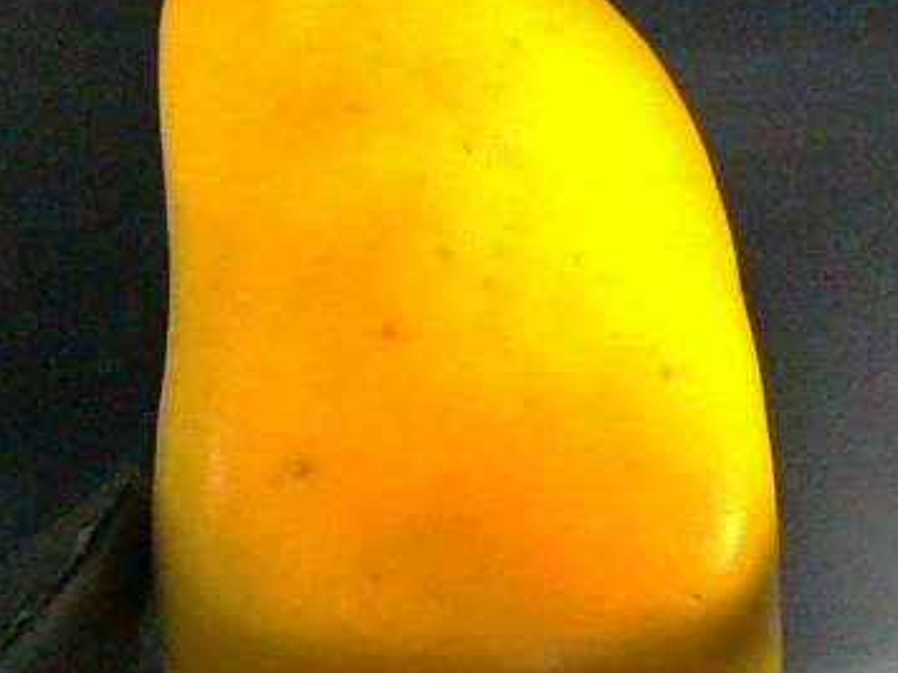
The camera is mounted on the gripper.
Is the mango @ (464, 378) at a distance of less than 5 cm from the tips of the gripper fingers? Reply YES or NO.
YES
